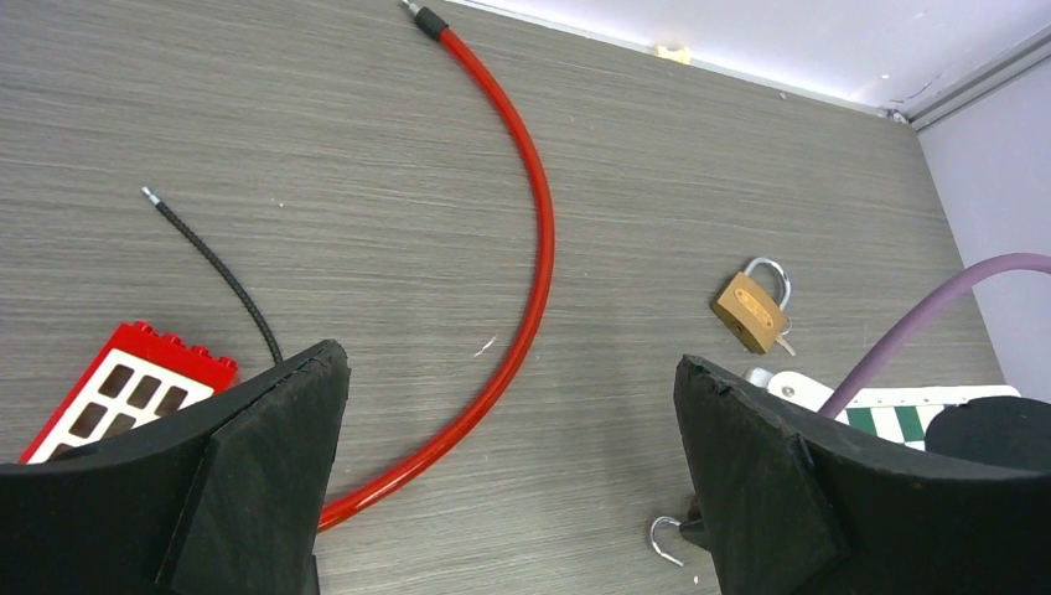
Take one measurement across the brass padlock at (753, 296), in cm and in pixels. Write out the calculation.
Actual size ≈ 6.7 cm
Opposite edges: (733, 276), (783, 326)
Apparent size = √((783 - 733)² + (326 - 276)²) = 71 px
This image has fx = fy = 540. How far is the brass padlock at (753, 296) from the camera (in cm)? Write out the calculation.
Distance = focal length · actual size / apparent size = 540 · 6.7 / 71 = 51.0 cm
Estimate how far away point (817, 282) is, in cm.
57.5
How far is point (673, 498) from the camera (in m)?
0.42
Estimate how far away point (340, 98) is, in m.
0.42
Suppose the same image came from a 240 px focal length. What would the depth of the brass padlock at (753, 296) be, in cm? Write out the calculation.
Distance = focal length · actual size / apparent size = 240 · 6.7 / 71 = 22.6 cm
